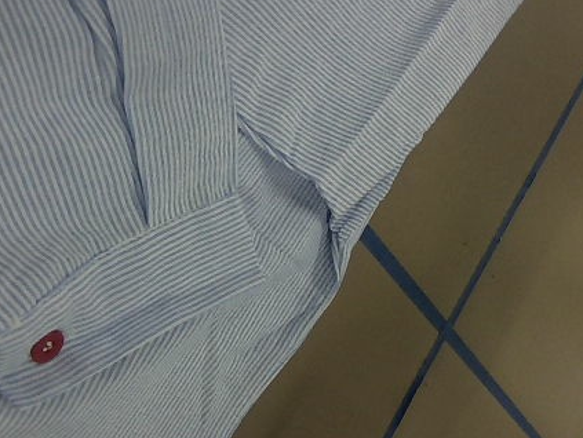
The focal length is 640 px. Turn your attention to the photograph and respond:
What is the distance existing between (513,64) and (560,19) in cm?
6.5

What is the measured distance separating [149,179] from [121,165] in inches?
0.47

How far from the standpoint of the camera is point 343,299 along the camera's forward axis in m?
0.355

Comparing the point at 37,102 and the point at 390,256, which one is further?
the point at 390,256

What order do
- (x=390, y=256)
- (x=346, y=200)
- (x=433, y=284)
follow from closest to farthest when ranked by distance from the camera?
(x=346, y=200), (x=390, y=256), (x=433, y=284)

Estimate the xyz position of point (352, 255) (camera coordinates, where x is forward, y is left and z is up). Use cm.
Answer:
(35.1, -3.3, -2.0)

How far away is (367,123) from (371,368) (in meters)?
0.159

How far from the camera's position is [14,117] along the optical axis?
0.199 meters

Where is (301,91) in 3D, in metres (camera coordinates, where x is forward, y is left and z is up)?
(0.284, -0.004, 0.057)

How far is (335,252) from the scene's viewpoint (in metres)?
0.327

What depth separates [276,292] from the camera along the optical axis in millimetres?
310

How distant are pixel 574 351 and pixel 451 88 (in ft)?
1.274

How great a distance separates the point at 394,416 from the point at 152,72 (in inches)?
11.42

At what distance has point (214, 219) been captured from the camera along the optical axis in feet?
0.876

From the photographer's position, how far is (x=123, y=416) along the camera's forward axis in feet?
0.871

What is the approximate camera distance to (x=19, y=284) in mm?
208

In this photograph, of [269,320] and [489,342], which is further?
[489,342]

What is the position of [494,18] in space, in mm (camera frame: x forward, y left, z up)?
(365, -115, 114)

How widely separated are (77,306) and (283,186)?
113 mm

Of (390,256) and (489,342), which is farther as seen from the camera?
(489,342)

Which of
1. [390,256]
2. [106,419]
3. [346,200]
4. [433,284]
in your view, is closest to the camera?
[106,419]

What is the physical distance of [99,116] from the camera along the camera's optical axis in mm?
223

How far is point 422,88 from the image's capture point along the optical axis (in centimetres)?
33.0
